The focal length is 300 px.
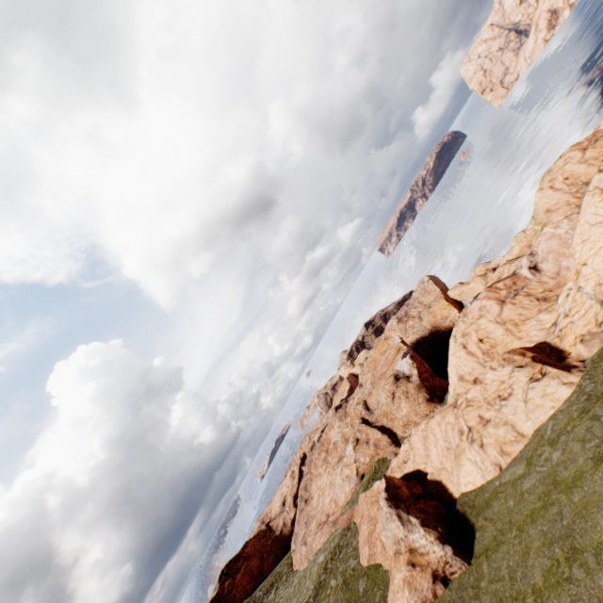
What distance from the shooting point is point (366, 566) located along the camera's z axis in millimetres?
21844

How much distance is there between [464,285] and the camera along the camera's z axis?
57.3 metres

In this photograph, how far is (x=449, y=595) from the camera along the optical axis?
45.3 feet

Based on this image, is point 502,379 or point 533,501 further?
point 502,379

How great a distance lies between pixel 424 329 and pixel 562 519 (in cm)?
5739

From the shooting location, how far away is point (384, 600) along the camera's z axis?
17.4 m

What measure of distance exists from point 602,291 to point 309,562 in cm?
3896

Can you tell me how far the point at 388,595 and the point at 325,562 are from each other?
45.5ft

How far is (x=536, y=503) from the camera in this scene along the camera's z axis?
1261 cm

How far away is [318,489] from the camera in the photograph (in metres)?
47.8

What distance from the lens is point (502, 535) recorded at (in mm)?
13430

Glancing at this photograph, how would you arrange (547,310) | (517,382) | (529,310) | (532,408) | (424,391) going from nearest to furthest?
(532,408), (517,382), (547,310), (529,310), (424,391)

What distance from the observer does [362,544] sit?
78.9ft

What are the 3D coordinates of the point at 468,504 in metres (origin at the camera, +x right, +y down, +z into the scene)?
(9.94, 12.07, 17.92)

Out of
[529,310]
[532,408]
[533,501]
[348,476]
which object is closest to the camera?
[533,501]

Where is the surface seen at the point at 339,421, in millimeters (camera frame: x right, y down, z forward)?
(8013, 25226, 63312)

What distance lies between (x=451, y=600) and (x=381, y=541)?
8.70m

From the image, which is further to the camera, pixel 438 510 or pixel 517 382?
pixel 438 510

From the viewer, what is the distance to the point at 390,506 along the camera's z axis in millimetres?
20406

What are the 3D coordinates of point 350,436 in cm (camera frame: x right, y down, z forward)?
(753, 2099, 4681)

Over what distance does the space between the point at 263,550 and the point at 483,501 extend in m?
55.7

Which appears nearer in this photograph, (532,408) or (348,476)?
(532,408)

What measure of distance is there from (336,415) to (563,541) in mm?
57590
